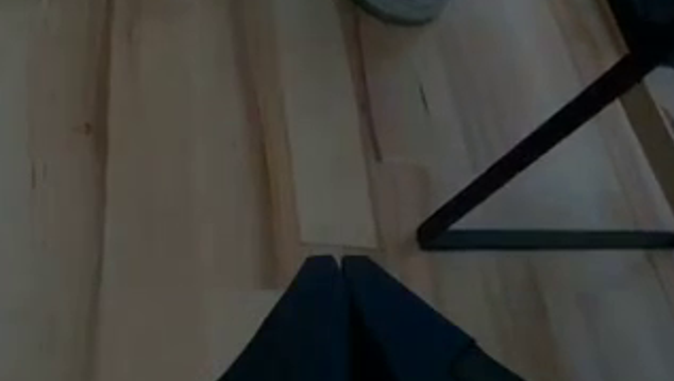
hey which is further back, the surface at (436, 294) or the surface at (543, 9) Answer: the surface at (543, 9)
How far apart, point to point, are the surface at (528, 199) and the surface at (543, 9) in centimeters? Answer: approx. 18.1 cm
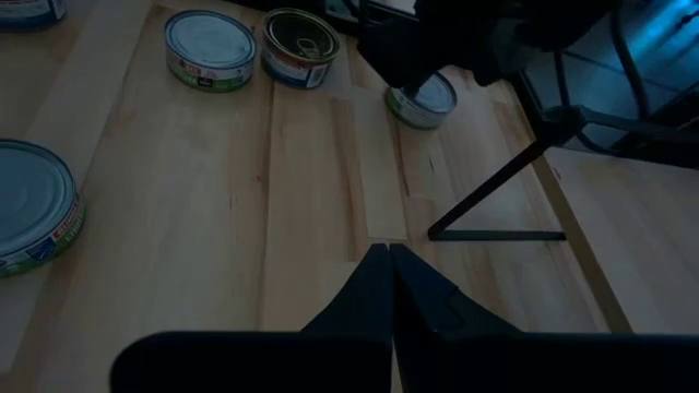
hey which is further back, the surface at (358, 176) or the surface at (289, 235) Answer: the surface at (358, 176)
How far apart, point to point, are the surface at (358, 176) and the surface at (101, 69) in centimeters? Answer: approx. 26.2 cm
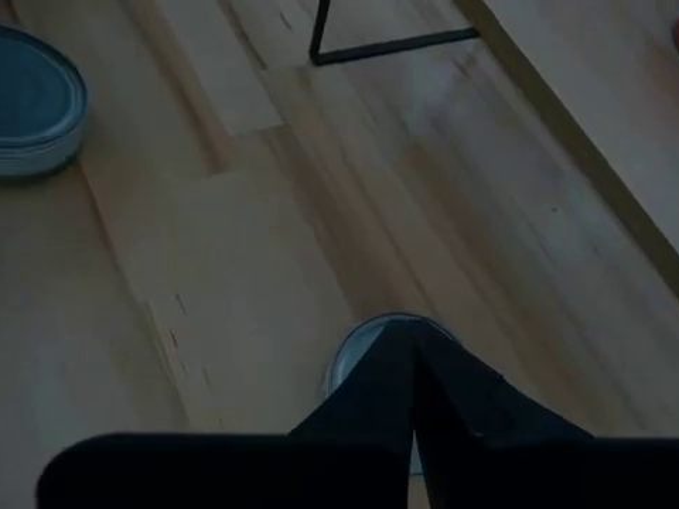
hey which is further back, the surface at (173, 252) or the surface at (72, 441) Answer: the surface at (173, 252)
How far apart, point to point, are the surface at (343, 320) and the surface at (72, 441) in centimeters? Answer: approx. 15.2 cm
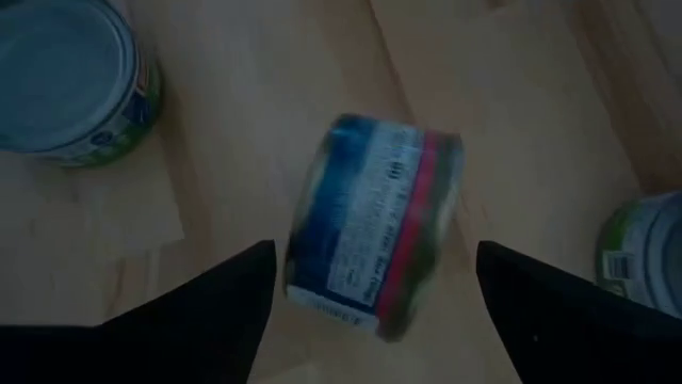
hey which is further back, the surface at (405, 321) or the surface at (7, 322) Answer: the surface at (7, 322)
How far apart, point to point, are the surface at (271, 188) and the surface at (7, 322) in centimeters? Answer: approx. 14.6 cm
